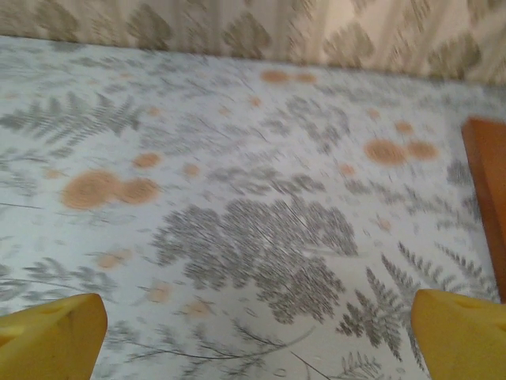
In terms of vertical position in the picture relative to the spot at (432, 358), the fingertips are further up.
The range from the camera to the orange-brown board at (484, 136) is 31.3 centimetres.
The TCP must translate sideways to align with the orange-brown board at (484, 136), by 23.5 centimetres right.
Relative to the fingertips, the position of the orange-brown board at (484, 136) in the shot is higher.
